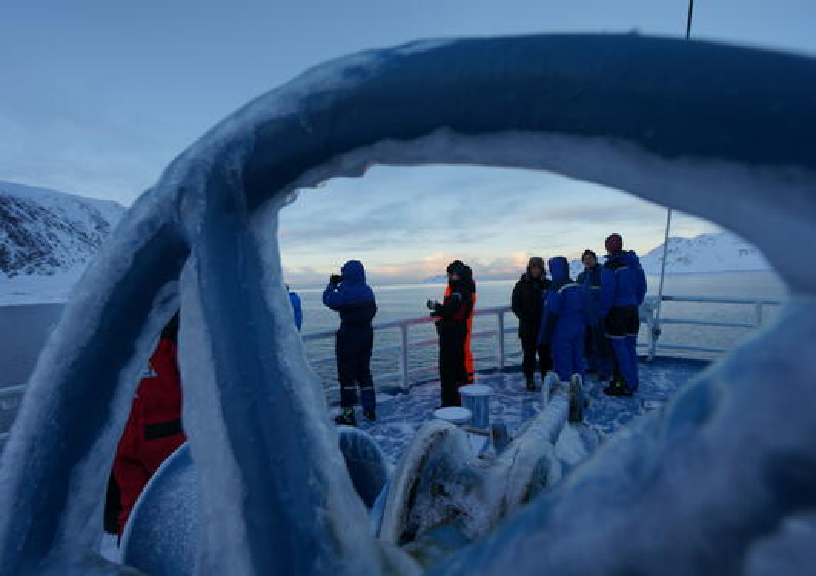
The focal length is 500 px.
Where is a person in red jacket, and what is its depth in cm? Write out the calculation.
Pixel: (149, 424)
Opposite edges: (120, 533), (177, 315)
Size in pixels = sqrt((177 - 120)^2 + (533 - 315)^2) = 225 px
Actual size ≈ 123.8 cm
Depth = focal length * actual size / size in pixels = 500 * 123.8 / 225 = 275.1 cm
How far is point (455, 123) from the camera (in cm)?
139.5
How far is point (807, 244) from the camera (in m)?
1.210
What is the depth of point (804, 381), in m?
1.148
